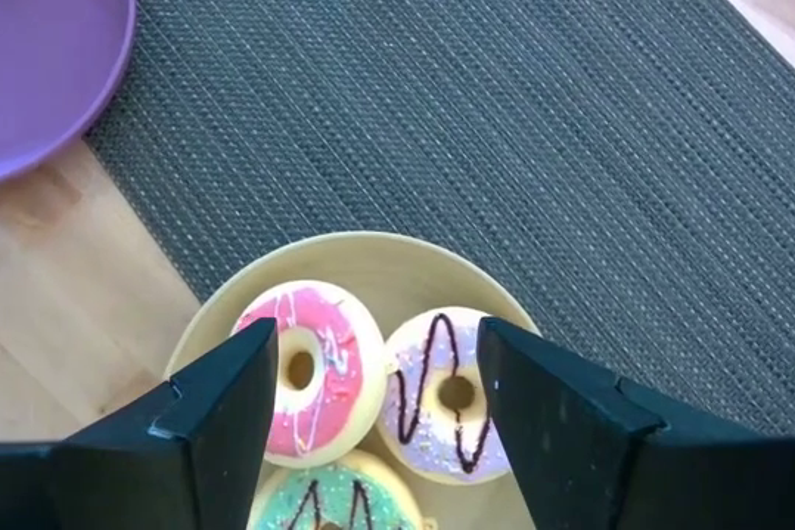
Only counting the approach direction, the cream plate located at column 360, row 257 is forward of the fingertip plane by 13.5 centimetres.
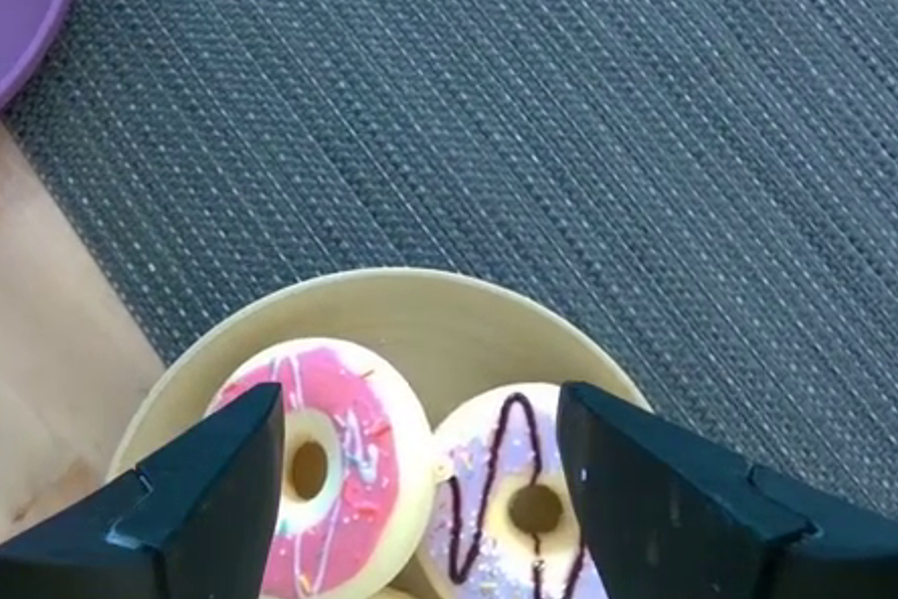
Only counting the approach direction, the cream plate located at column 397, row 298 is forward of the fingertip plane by 11.9 centimetres.
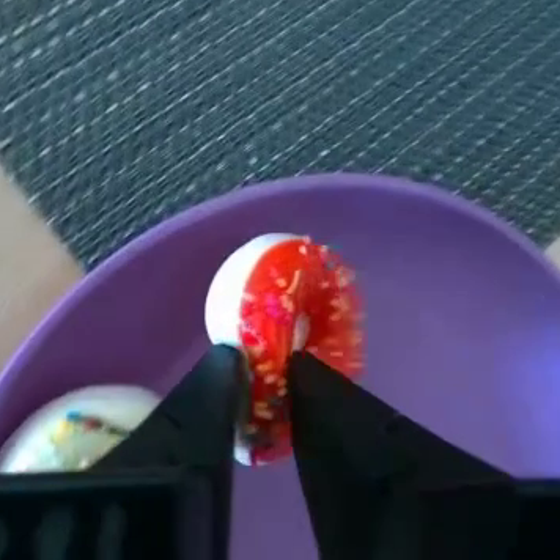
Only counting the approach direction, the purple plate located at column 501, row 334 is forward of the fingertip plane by 5.5 centimetres.
